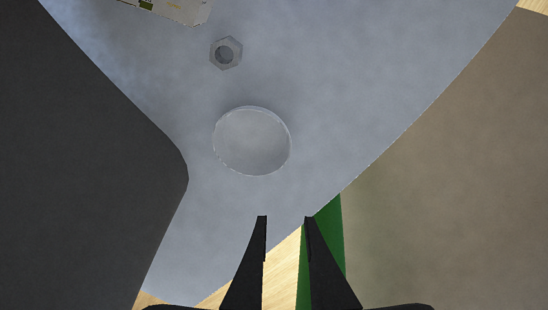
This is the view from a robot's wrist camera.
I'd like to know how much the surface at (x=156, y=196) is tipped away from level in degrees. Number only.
90
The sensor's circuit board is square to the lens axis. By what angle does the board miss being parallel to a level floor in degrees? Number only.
37
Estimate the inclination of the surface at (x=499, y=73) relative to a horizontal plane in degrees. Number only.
90
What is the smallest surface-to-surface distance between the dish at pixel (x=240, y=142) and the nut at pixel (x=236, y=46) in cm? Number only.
2.7
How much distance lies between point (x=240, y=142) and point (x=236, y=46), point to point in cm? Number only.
7.5
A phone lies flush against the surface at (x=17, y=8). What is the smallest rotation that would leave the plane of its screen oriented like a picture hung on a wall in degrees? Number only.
0
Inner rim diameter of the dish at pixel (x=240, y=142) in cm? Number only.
5.6
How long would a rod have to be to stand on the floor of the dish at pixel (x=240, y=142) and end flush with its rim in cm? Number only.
1.2
